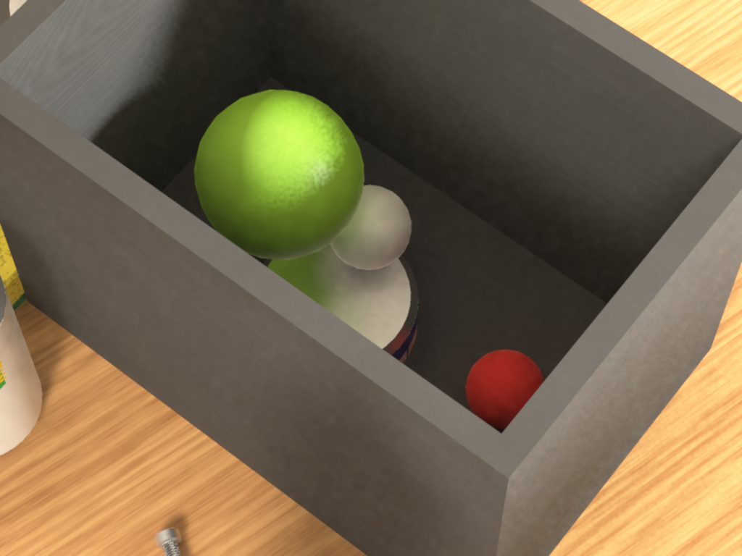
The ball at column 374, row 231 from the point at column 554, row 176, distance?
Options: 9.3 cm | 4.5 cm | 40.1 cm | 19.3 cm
9.3 cm

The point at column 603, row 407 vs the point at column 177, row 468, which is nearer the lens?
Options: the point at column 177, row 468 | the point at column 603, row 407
the point at column 603, row 407

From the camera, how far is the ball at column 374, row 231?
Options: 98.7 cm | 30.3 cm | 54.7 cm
98.7 cm

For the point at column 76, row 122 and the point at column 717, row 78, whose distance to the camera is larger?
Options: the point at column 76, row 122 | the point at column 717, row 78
the point at column 717, row 78

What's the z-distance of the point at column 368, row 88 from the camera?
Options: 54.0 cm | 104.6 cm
104.6 cm

